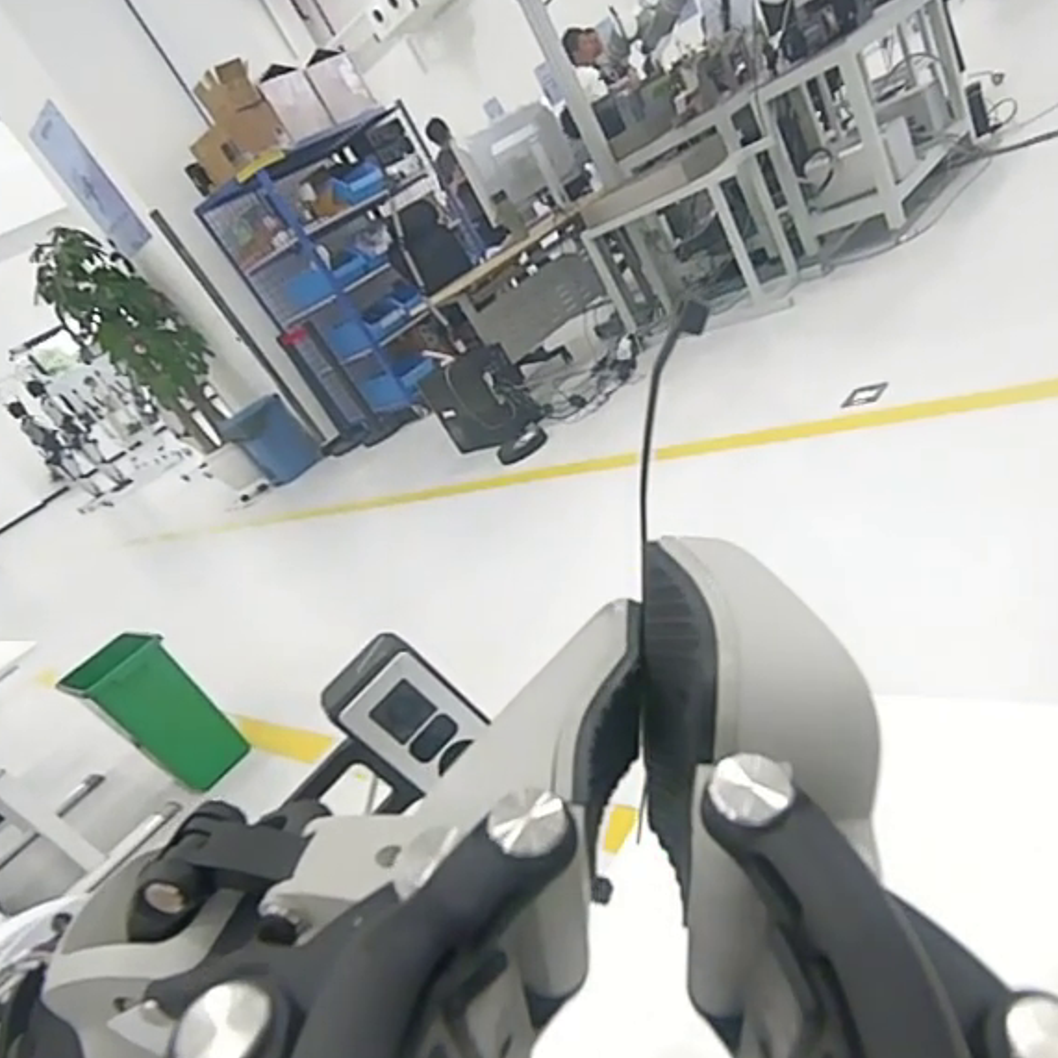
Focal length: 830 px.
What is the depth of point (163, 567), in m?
4.861
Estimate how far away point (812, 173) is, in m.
3.723
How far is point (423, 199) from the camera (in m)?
4.292
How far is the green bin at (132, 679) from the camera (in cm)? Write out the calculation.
Actual size: about 49.4 cm
Edges: (97, 654), (238, 762)
Apparent size = sqrt((238 - 97)^2 + (762 - 654)^2) = 178 px
Distance = focal length * actual size / apparent size = 830 * 49.4 / 178 = 230.3 cm
